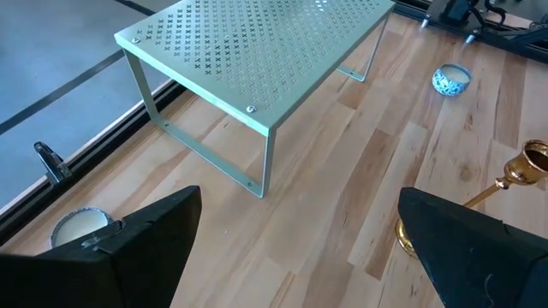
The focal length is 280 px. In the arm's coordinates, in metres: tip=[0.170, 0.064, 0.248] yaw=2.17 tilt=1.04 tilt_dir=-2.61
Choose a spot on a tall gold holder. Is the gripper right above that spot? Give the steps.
Tall gold holder: at (526, 168)
Spot straight below the gripper: below the image
Offset right in the image ≈ 0.187 m
Offset up in the image ≈ 0.070 m
Image right, in the arm's axes = (cos(yaw), sin(yaw)) = (cos(2.17), sin(2.17)) = (-0.564, 0.826)
Image up, in the arm's axes = (-sin(yaw), cos(yaw)) = (-0.826, -0.564)
Move = offset right × image right + offset up × image up = 0.187 × (-0.564, 0.826) + 0.070 × (-0.826, -0.564) = (-0.163, 0.115) m
Target = tip + move = (0.170, 0.064) + (-0.163, 0.115) = (0.007, 0.179) m
Length of the move = √((-0.163)² + 0.115²) = 0.199 m
Lined up (within 0.02 m)? 0.199 ≥ 0.02, so no
